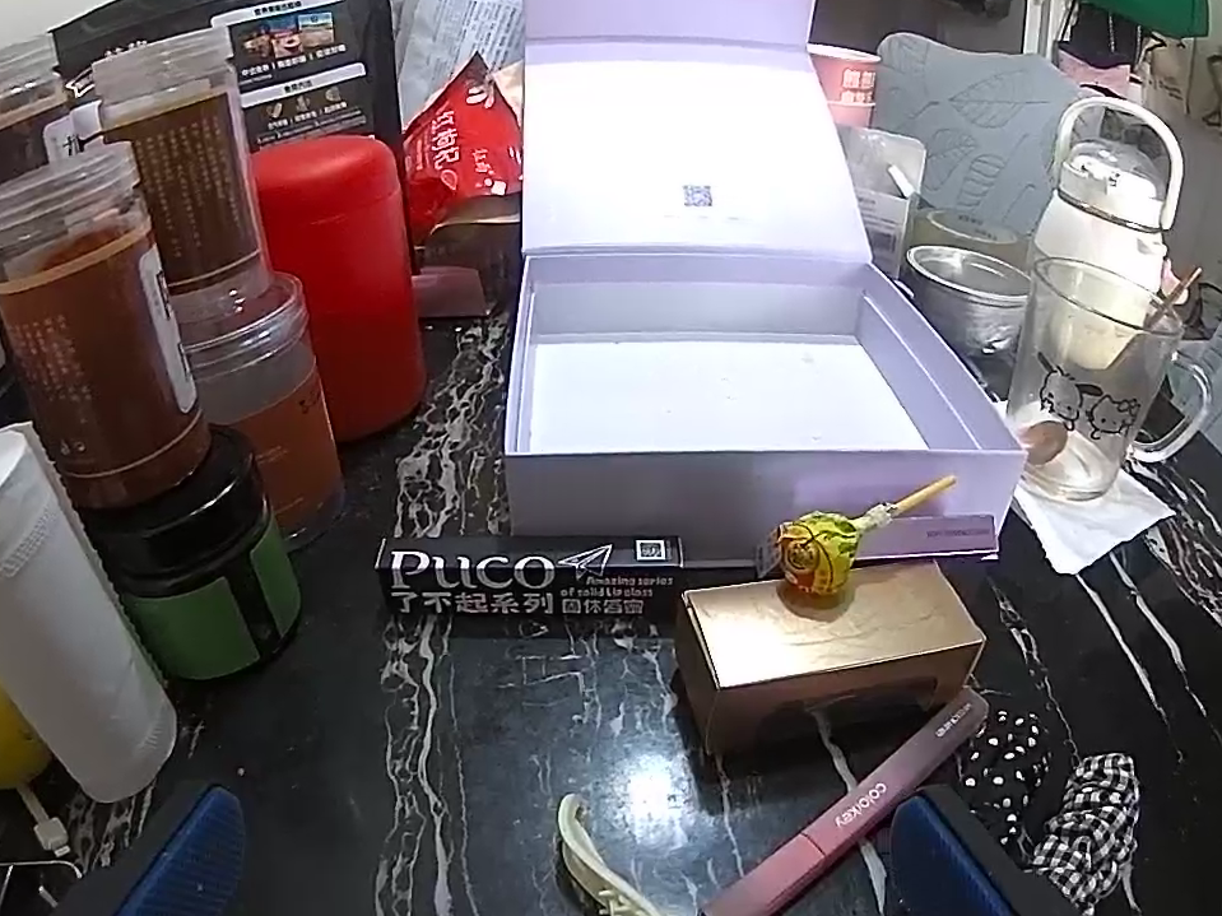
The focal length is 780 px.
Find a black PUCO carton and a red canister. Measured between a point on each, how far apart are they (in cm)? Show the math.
Black PUCO carton: pixel (495, 572), depth ≈ 29.5 cm
Red canister: pixel (331, 204), depth ≈ 32.3 cm
Difference in the image plane ≈ 18.6 cm
Depth difference = 32.3 − 29.5 = 2.8 cm
Distance = √(difference in the image plane² + depth difference²) = √(18.6² + 2.8²) = 18.8 cm
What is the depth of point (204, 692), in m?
0.282
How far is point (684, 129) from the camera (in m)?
0.471
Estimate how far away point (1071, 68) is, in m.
1.348
